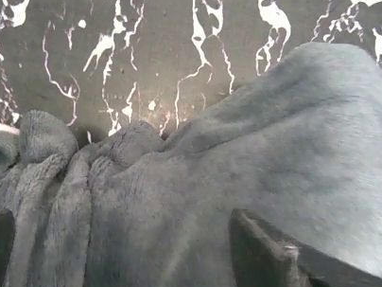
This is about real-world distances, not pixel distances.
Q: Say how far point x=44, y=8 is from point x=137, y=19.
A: 8.0 cm
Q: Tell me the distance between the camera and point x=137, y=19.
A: 34.5 cm
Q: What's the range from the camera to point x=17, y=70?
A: 34.1 cm
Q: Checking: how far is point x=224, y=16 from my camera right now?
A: 34.7 cm
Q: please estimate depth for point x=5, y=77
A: 34.0 cm
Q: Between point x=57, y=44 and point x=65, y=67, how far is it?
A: 2.1 cm
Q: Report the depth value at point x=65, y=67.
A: 34.2 cm
